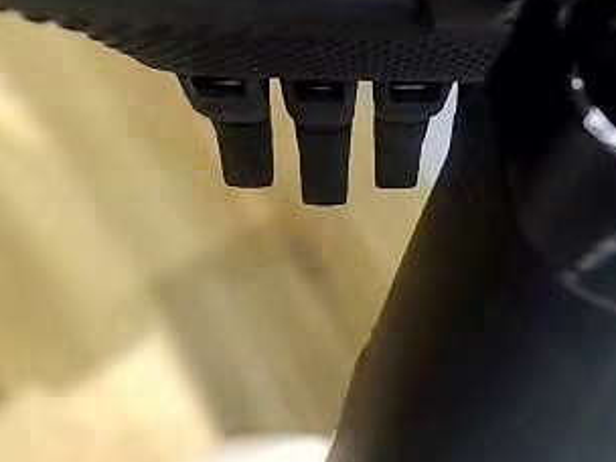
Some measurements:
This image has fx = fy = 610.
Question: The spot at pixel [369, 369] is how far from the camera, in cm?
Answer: 7.5 cm

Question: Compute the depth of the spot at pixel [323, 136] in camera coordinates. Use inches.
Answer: 6.1 in

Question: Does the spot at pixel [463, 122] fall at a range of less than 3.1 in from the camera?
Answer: yes

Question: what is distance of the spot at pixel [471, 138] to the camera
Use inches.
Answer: 2.2 in

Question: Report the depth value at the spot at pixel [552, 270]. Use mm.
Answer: 49 mm

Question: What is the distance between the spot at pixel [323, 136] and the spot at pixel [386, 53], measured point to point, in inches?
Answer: 3.3 in

